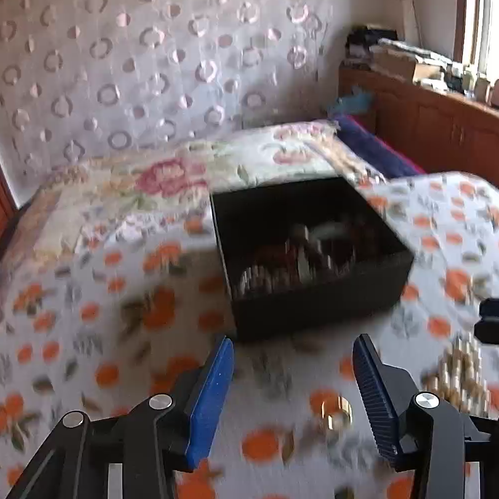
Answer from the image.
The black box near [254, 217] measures 0.148 meters across.
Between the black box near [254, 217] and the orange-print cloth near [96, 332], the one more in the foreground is the orange-print cloth.
